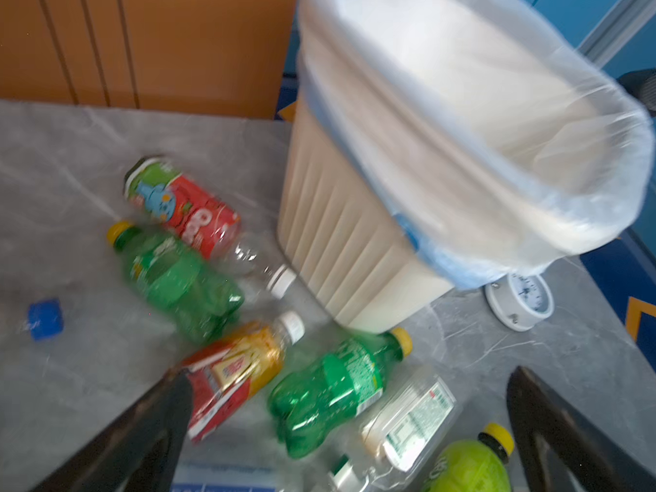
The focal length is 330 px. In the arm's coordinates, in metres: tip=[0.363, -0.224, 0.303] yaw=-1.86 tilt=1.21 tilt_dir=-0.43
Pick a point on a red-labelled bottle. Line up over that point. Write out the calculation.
Red-labelled bottle: pixel (186, 212)
Where the gripper would land: (245, 464)
Gap right in the picture ≈ -0.101 m
Gap up in the picture ≈ 0.199 m
Picture right, in the arm's axes = (cos(yaw), sin(yaw)) = (cos(-1.86), sin(-1.86)) = (-0.285, -0.958)
Picture up, in the arm's axes = (-sin(yaw), cos(yaw)) = (0.958, -0.285)
Move = gap right × picture right + gap up × picture up = -0.101 × (-0.285, -0.958) + 0.199 × (0.958, -0.285) = (0.219, 0.040) m
Goal = tip + move = (0.363, -0.224) + (0.219, 0.040) = (0.582, -0.184) m
Length of the move = √(0.219² + 0.040²) = 0.223 m
Lined up already (within 0.02 m)? 0.223 ≥ 0.02, so no
